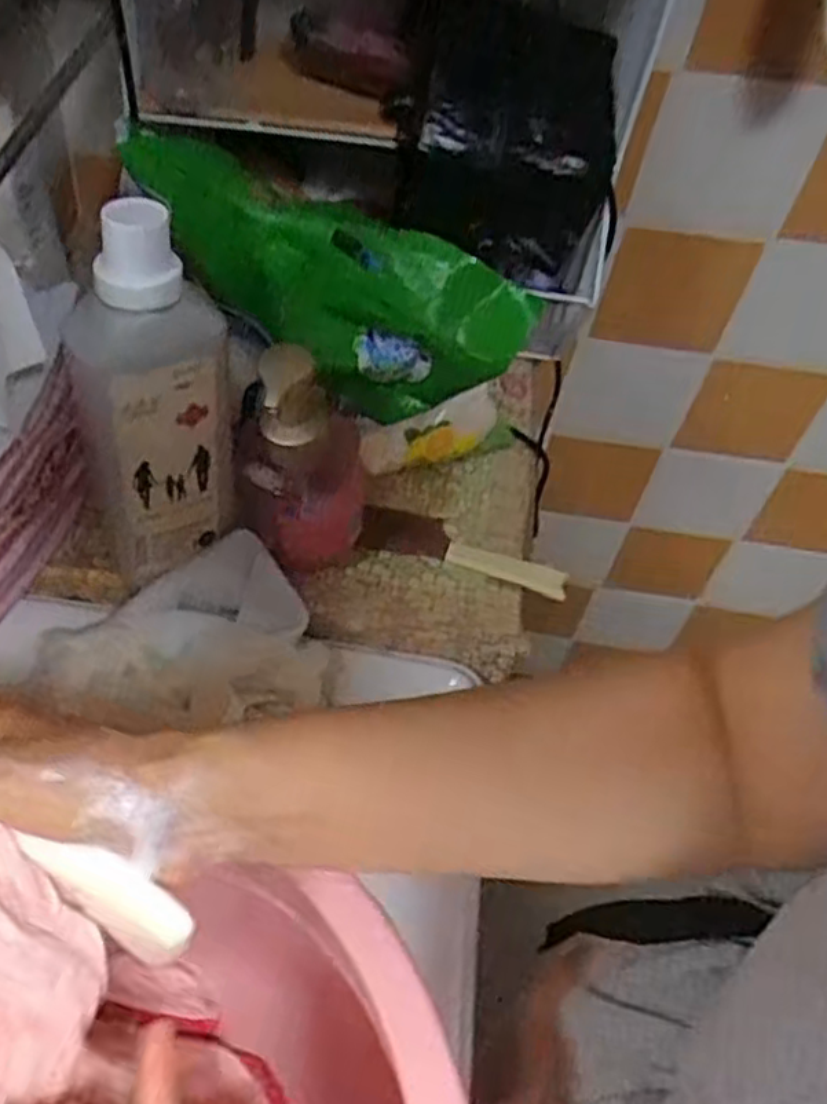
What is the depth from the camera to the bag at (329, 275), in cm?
58.4
